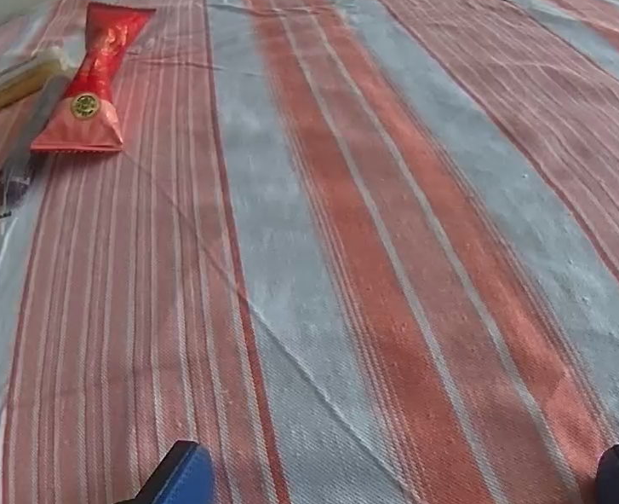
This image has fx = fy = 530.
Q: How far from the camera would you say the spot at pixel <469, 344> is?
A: 13.4 centimetres
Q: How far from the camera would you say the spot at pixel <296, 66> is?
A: 25.8 centimetres
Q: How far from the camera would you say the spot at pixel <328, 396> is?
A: 13.0 centimetres
